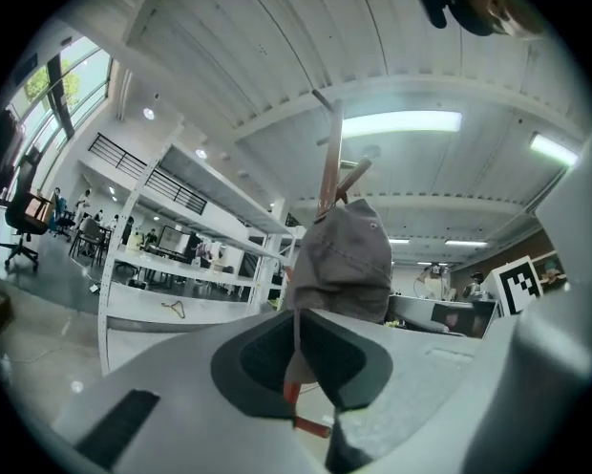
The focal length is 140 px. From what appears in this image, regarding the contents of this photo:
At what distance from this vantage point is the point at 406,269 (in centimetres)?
444.1

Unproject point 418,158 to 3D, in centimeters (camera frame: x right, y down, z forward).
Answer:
(167.3, -107.8, 145.5)

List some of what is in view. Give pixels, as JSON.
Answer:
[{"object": "cap", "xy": [342, 262]}]

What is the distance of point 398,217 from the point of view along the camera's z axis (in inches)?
110.57

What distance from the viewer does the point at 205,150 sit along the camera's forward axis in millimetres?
2373

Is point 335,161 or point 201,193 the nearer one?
point 335,161

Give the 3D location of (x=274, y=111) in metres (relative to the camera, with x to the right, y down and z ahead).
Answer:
(-0.249, -1.415, 1.310)

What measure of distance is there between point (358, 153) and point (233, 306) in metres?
2.83

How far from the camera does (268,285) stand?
2.09 metres

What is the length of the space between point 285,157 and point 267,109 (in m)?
0.80

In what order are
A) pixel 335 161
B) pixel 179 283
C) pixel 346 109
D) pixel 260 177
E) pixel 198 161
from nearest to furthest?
1. pixel 335 161
2. pixel 198 161
3. pixel 346 109
4. pixel 260 177
5. pixel 179 283

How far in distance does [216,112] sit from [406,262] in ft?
21.56

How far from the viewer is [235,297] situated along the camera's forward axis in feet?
12.11

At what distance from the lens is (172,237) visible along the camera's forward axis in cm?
231.5

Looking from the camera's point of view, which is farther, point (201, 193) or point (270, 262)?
point (270, 262)

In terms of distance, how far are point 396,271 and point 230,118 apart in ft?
20.39

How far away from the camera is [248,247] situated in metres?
1.74

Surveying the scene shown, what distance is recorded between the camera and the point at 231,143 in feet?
5.82
